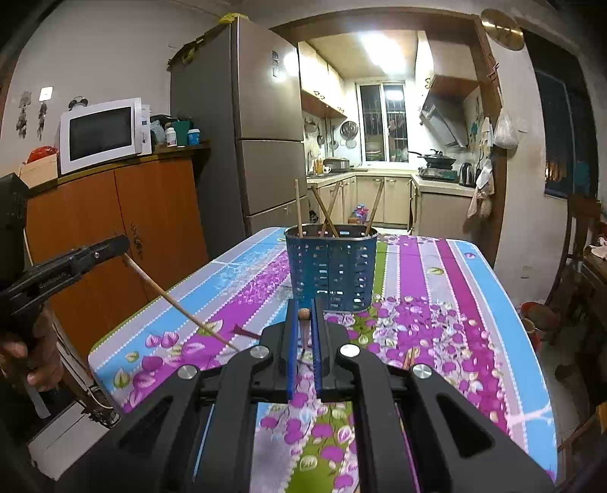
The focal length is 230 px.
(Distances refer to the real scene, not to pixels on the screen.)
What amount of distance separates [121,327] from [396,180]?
318.4 cm

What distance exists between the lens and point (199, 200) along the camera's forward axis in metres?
1.146

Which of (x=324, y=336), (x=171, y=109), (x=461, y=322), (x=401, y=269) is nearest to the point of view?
(x=324, y=336)

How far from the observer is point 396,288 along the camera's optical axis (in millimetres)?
454

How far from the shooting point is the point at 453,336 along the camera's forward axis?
0.989 ft

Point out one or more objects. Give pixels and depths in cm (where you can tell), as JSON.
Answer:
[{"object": "microwave", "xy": [101, 133]}, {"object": "fridge", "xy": [262, 144], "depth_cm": 101.8}, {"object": "wooden cabinet", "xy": [114, 235]}]

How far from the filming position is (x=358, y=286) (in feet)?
1.228

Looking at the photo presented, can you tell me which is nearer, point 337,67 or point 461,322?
point 461,322

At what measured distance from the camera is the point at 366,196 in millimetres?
3129

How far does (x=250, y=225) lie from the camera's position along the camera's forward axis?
104.9 centimetres

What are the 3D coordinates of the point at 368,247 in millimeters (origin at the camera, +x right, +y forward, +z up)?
(97, 350, 5)

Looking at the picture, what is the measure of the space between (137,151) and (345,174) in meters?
2.490

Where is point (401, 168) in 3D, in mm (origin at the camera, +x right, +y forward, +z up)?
(1463, 3169, 1251)

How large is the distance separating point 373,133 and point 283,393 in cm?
386.1

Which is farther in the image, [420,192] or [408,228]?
[408,228]

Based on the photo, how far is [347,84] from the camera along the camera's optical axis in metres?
2.943

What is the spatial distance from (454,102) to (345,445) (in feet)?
8.417

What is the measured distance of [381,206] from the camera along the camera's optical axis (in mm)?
3110
